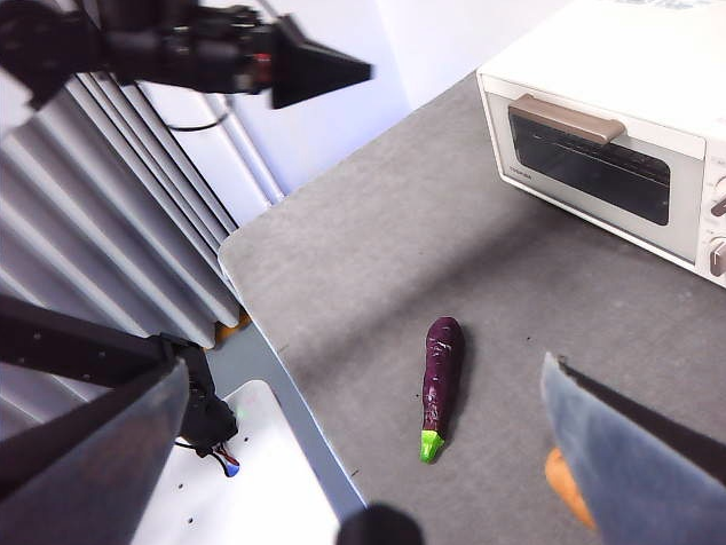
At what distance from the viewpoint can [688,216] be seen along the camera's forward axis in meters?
0.501

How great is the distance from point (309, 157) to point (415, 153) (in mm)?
790

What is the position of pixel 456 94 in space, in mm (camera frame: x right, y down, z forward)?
(182, -348, 1006)

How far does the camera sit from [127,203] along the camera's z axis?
4.939 feet

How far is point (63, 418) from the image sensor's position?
0.084m

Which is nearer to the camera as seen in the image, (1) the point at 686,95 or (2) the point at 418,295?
(1) the point at 686,95

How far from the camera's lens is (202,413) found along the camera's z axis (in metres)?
0.585

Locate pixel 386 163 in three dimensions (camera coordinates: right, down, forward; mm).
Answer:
(43, -199, 934)

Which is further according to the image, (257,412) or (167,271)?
(167,271)

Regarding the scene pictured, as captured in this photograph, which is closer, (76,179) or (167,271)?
(76,179)

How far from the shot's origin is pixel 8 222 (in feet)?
4.608

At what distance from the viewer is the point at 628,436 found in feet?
0.276

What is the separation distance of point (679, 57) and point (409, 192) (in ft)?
1.408

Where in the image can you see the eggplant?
[442,382]

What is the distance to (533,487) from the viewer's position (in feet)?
0.239

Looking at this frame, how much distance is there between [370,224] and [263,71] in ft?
1.528

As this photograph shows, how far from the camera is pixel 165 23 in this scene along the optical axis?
35.7 cm

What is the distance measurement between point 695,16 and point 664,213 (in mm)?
214
